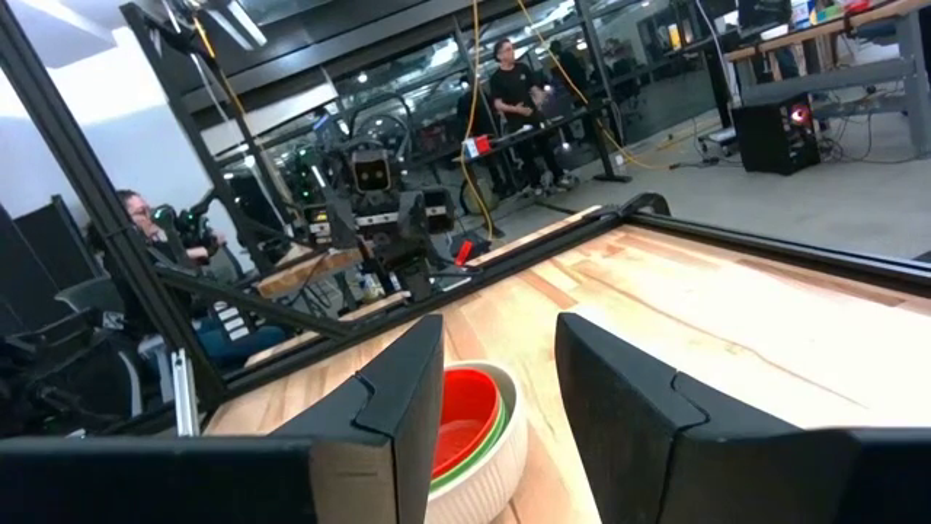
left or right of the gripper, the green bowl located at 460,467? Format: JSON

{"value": "left"}

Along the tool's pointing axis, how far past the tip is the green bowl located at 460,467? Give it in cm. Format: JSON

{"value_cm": 13.6}

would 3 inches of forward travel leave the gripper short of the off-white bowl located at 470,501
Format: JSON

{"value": true}

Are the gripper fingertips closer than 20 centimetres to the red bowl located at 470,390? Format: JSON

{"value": false}

